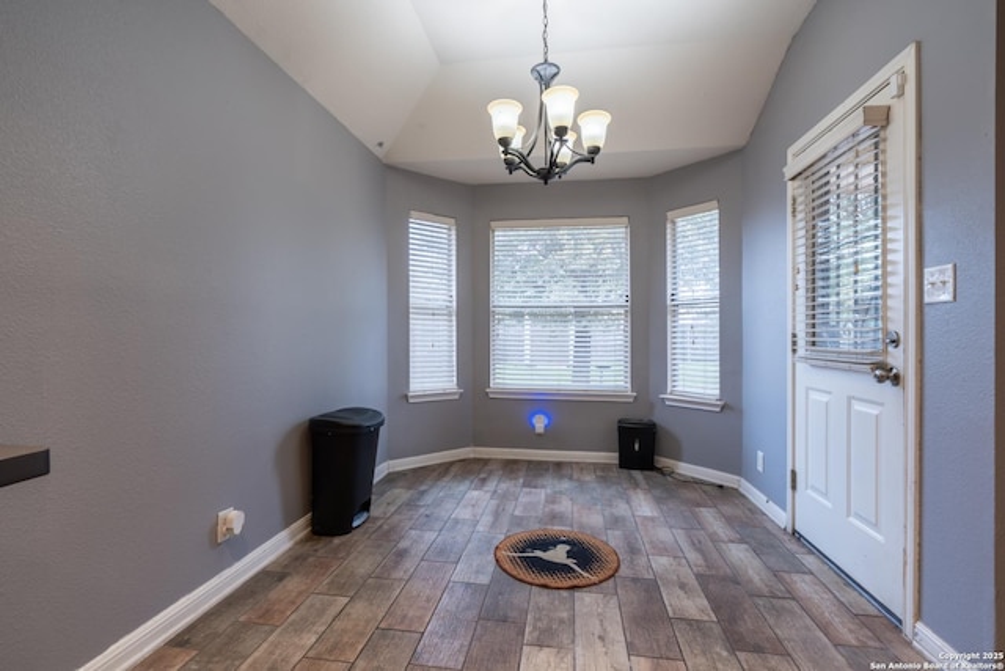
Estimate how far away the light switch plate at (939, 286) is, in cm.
153.0
